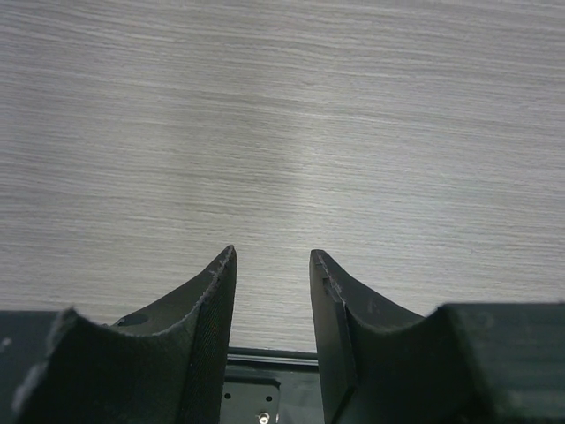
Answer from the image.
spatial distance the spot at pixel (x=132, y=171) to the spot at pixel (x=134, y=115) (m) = 0.047
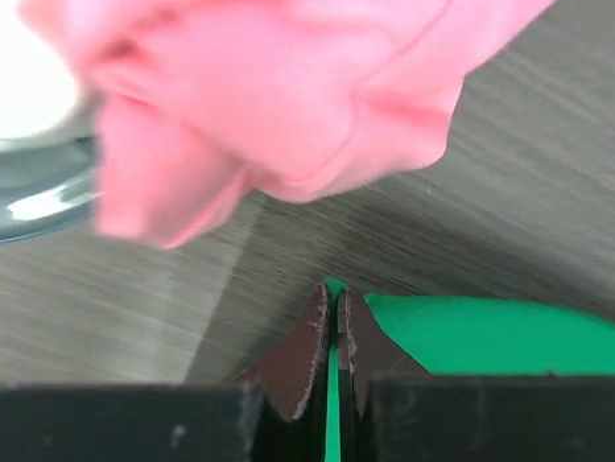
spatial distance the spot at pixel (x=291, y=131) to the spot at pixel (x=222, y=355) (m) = 0.155
